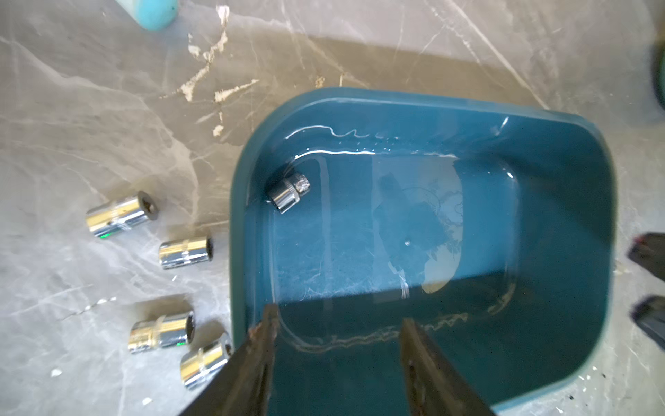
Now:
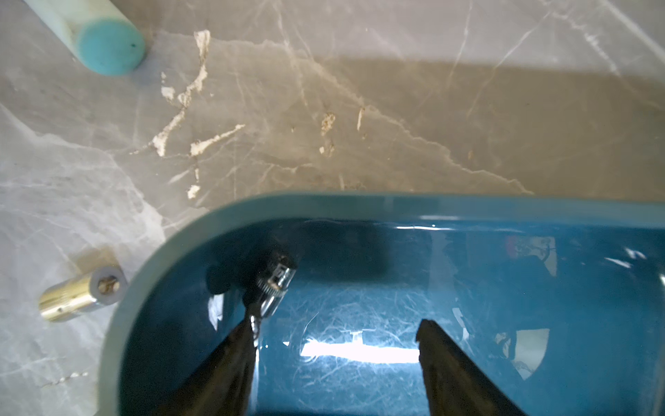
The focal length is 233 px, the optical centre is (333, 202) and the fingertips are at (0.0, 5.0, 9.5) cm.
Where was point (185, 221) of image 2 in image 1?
[211, 154]
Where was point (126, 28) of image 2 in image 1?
out of view
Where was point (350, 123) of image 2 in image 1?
[335, 83]
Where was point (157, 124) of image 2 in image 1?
[185, 74]
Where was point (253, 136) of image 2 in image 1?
[266, 89]
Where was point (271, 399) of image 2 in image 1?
[288, 291]
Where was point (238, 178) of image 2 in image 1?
[254, 120]
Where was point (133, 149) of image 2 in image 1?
[162, 94]
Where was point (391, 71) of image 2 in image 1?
[359, 50]
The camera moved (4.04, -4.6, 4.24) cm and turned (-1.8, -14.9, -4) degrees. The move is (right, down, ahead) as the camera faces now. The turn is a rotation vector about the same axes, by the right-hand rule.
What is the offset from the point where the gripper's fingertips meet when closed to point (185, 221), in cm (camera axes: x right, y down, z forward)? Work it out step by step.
In image 1: (211, 154)
Lens distortion: small
Without the rotation = (211, 154) rotated by (1.8, 14.9, 4) degrees = (283, 145)
Shift in x = 283 - 185 = 98 px
Pixels from centre = 283 - 333 = -50 px
Depth = (focal length · move right - pixels from centre · move ahead) / shift = (233 · 4.04 - (-50) · 4.24) / 98 = (941.32 - (-212)) / 98 = 1153.32 / 98 = 11.8 cm
Right of the camera = (x - centre x) · depth / focal length = (185 - 333) · 11.8 / 233 = -7.5 cm
Down from the camera = (y - centre y) · depth / focal length = (221 - 202) · 11.8 / 233 = 1.0 cm
From the fingertips = (right, down, depth) - fingertips = (-7.5, 1.0, 11.8) - (0.0, 5.0, 9.5) = (-7.5, -4.0, 2.3) cm
If I closed now, would that point be between the fingertips? no
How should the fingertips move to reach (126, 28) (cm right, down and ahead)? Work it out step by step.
In image 1: out of view, so can't triangulate
Depth by eye ≈ 9.6 cm
Right of the camera ≈ -8.6 cm
Down from the camera ≈ -6.7 cm
From the fingertips = (right, down, depth) - fingertips = (-8.6, -6.7, 9.6) - (0.0, 5.0, 9.5) = (-8.6, -11.7, 0.1) cm
If I closed now, would that point be between the fingertips? no
